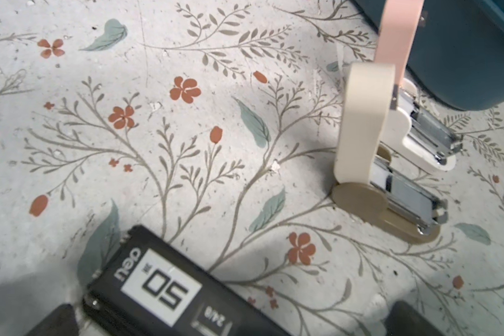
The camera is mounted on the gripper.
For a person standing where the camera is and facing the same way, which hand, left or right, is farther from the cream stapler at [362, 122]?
left
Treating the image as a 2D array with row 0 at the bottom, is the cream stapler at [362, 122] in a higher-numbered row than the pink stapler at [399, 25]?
no
